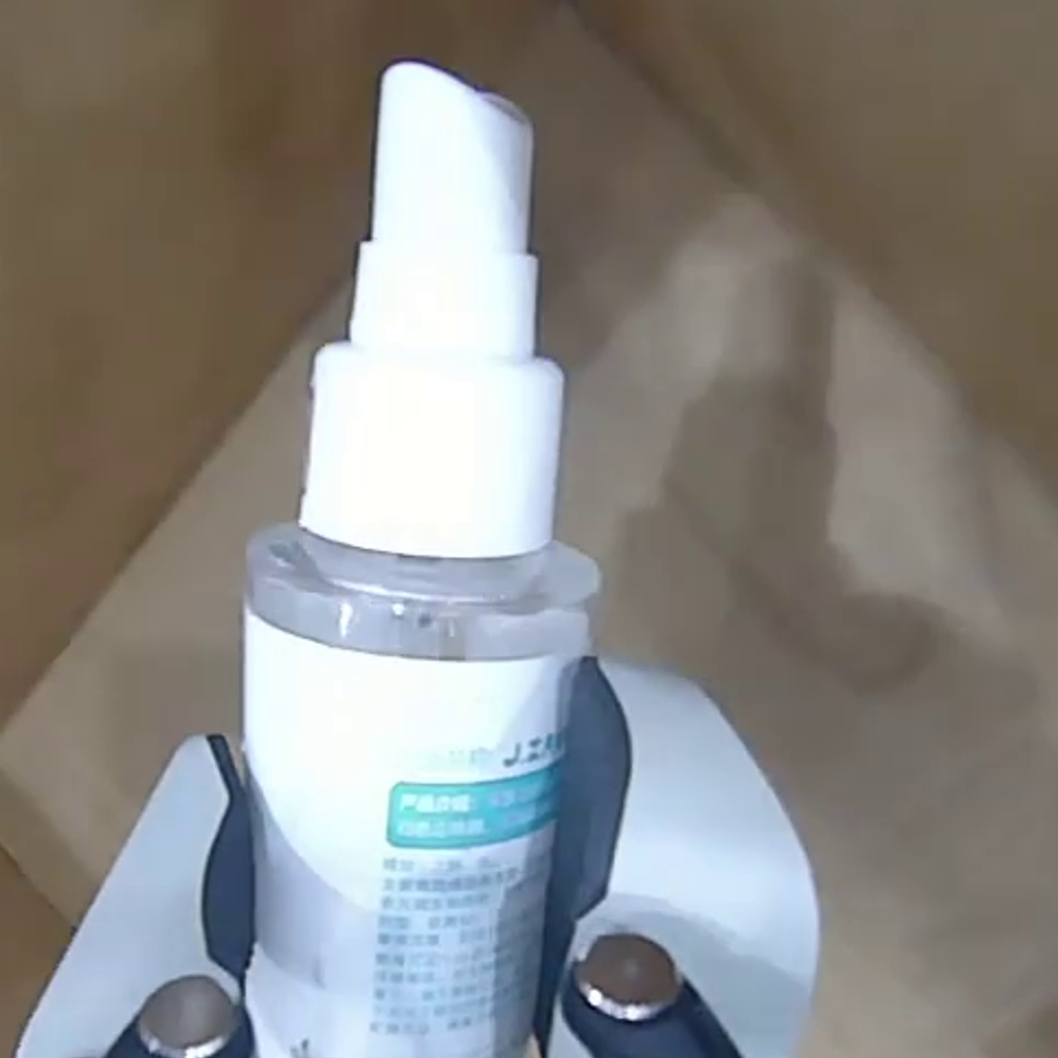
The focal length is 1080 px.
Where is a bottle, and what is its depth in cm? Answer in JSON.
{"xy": [420, 622], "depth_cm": 10.1}
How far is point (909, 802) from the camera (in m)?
0.197
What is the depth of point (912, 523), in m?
0.182
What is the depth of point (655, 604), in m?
0.199
